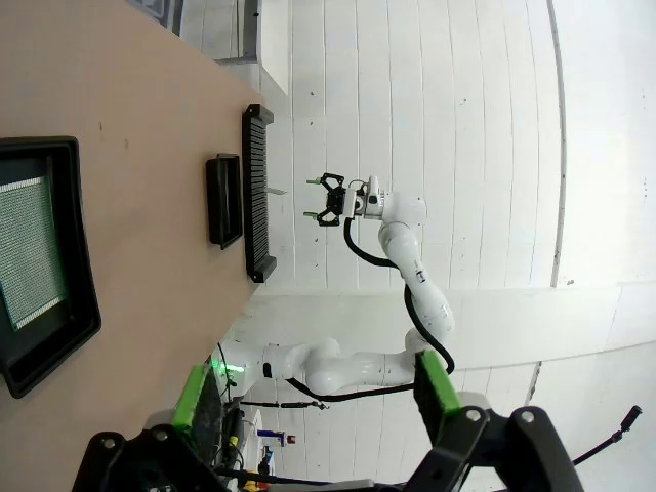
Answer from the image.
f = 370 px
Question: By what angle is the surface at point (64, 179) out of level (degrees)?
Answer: 86

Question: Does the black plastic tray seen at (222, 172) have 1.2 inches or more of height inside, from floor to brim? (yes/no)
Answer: no

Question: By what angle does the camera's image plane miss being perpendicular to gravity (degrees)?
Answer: 87

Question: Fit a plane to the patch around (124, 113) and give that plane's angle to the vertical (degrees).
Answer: 90

